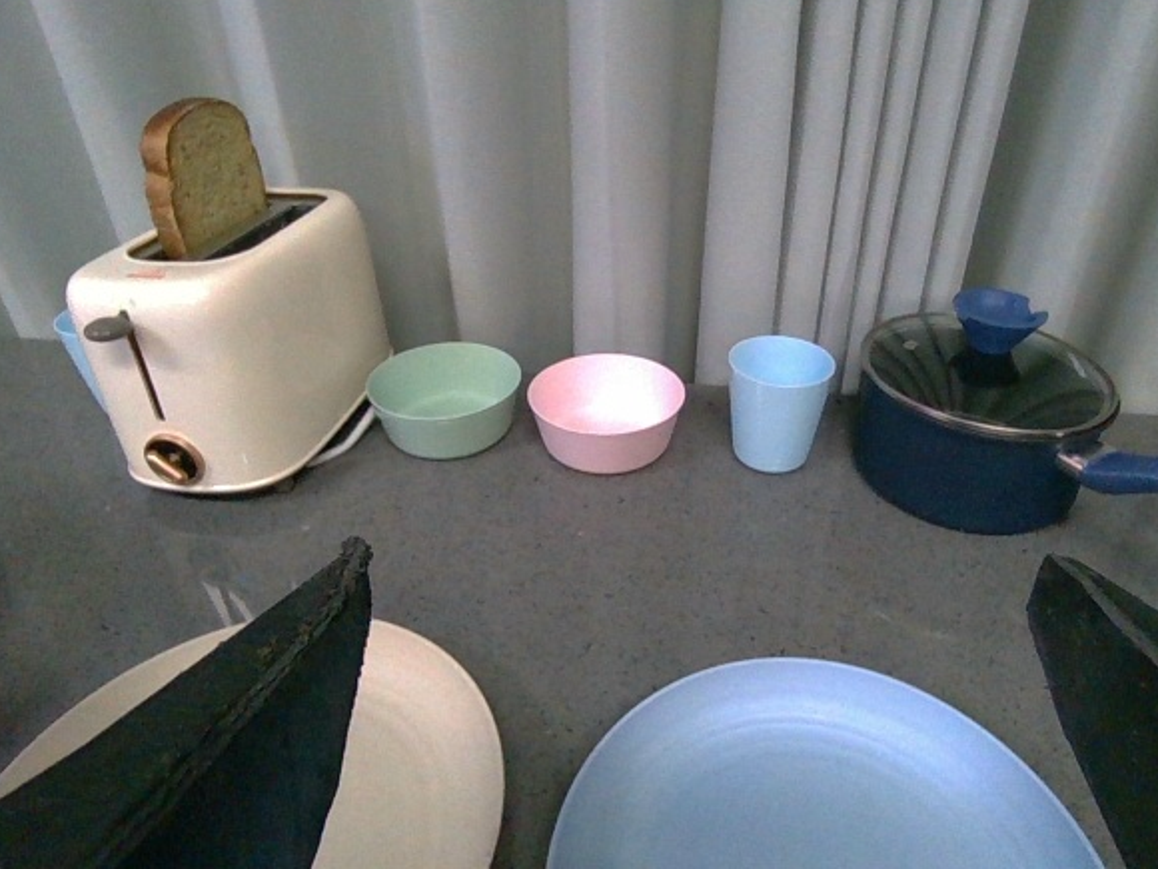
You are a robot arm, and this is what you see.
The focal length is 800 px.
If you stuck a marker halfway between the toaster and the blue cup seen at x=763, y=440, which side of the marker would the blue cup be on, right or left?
Right
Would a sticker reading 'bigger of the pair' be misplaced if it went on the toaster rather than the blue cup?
No
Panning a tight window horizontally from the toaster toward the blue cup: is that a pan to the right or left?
Right
